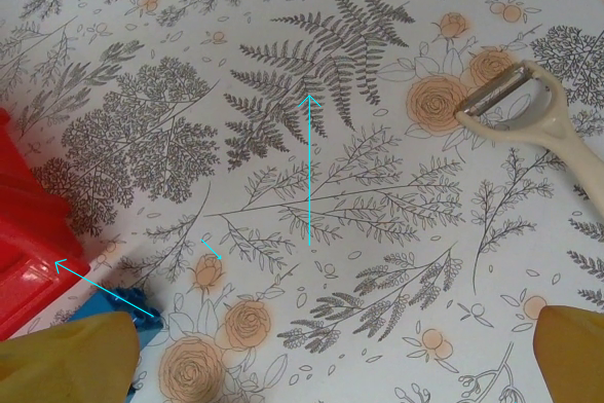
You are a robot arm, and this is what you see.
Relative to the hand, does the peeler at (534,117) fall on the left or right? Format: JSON {"value": "right"}
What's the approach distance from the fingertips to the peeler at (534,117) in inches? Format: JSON {"value_in": 6.1}
